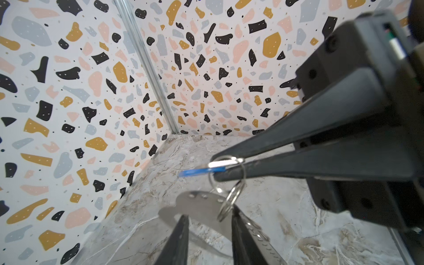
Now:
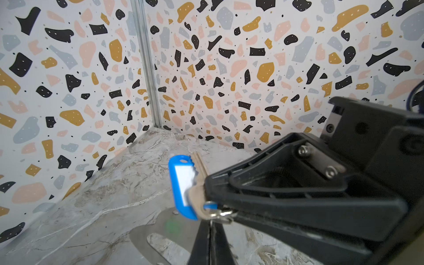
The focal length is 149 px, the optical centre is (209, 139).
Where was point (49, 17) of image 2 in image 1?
[57, 62]
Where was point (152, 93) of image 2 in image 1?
[162, 102]
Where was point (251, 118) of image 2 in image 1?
[266, 100]
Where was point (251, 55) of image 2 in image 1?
[251, 32]
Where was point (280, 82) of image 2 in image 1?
[291, 51]
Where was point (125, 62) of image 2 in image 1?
[131, 81]
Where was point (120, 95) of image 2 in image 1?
[134, 112]
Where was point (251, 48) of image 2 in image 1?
[249, 25]
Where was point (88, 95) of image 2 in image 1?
[105, 120]
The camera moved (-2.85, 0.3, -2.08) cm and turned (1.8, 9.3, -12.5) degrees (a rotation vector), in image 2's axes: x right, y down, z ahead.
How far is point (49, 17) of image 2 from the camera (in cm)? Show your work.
Same point in image 1: (57, 62)
Lens distortion: small, but non-square pixels can throw off triangulation
Depth by eye ≈ 35.0 cm
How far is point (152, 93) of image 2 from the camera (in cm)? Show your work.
Same point in image 1: (162, 102)
Lens distortion: small
Without the rotation = (162, 102) rotated by (-1.8, -9.3, 12.5) degrees = (144, 92)
Disparity in x = 144 − 152 = -8 px, too small to triangulate
Depth by eye ≈ 71.3 cm
